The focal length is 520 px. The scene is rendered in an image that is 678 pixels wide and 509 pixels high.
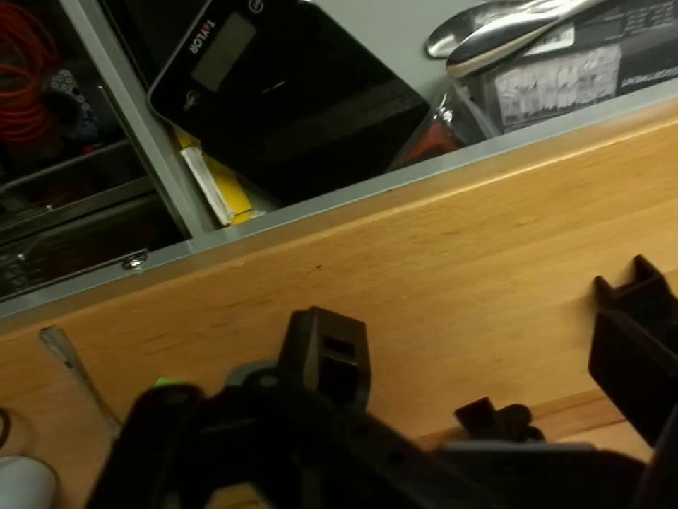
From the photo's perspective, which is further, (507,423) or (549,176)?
(507,423)

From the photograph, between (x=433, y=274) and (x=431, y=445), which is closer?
(x=433, y=274)

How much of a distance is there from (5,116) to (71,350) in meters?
1.08

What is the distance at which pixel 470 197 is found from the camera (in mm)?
348

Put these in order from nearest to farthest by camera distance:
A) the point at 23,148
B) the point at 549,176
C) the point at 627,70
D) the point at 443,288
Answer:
the point at 549,176
the point at 443,288
the point at 627,70
the point at 23,148

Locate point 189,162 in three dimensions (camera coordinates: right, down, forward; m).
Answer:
(-0.135, -0.083, 0.477)

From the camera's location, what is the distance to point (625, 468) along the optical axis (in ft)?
0.29

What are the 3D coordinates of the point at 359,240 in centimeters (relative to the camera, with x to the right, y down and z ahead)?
(1.4, -1.0, 36.3)

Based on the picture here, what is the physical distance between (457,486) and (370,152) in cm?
40.7

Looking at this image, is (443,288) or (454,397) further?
(454,397)

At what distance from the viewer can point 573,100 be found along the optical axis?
0.43 m

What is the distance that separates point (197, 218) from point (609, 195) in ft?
1.09

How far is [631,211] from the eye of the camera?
35.2 centimetres

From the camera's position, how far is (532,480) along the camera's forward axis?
0.09 meters

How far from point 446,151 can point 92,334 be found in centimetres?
32.1

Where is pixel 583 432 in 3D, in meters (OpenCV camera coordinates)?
(0.214, 0.156, 0.445)

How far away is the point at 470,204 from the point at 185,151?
0.868 ft

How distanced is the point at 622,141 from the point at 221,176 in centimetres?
33.6

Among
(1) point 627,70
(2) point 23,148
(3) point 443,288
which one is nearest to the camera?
(3) point 443,288

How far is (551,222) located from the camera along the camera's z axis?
35.6cm

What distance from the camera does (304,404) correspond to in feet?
0.34

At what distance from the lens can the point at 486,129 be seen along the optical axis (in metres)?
0.43

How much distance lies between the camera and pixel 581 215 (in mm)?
354
